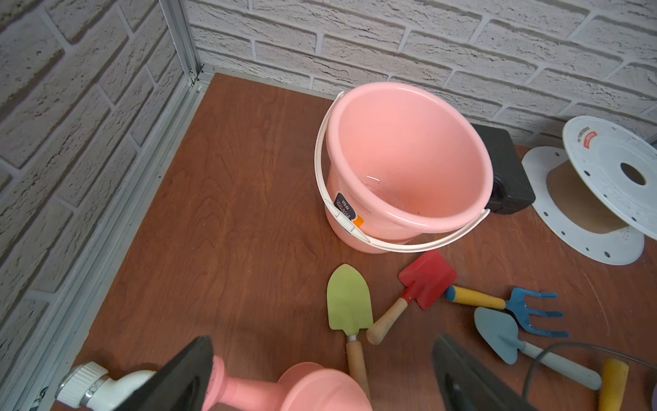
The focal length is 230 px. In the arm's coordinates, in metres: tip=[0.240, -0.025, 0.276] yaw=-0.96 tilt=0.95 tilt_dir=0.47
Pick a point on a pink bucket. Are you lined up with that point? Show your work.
Pink bucket: at (409, 184)
Where the gripper would land, going straight down: (287, 337)
Error right in the image ≈ 0.205 m
Error up in the image ≈ 0.234 m
Image right, in the arm's axes = (cos(yaw), sin(yaw)) = (cos(-0.96), sin(-0.96)) = (0.574, -0.819)
Image up, in the arm's axes = (-sin(yaw), cos(yaw)) = (0.819, 0.574)
Move = error right × image right + error up × image up = 0.205 × (0.574, -0.819) + 0.234 × (0.819, 0.574) = (0.309, -0.034) m
New position = tip + move = (0.240, -0.025) + (0.309, -0.034) = (0.549, -0.059) m
Length of the move = √(0.309² + (-0.034)²) = 0.311 m
Lined up (within 0.02 m)? 0.311 ≥ 0.02, so no
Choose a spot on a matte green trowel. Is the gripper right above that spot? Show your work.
Matte green trowel: at (347, 291)
Where the gripper would land, going straight down: (287, 337)
Error right in the image ≈ 0.095 m
Error up in the image ≈ 0.063 m
Image right, in the arm's axes = (cos(yaw), sin(yaw)) = (cos(-0.96), sin(-0.96)) = (0.574, -0.819)
Image up, in the arm's axes = (-sin(yaw), cos(yaw)) = (0.819, 0.574)
Move = error right × image right + error up × image up = 0.095 × (0.574, -0.819) + 0.063 × (0.819, 0.574) = (0.106, -0.042) m
New position = tip + move = (0.240, -0.025) + (0.106, -0.042) = (0.346, -0.067) m
Length of the move = √(0.106² + (-0.042)²) = 0.114 m
Lined up (within 0.02 m)? 0.114 ≥ 0.02, so no
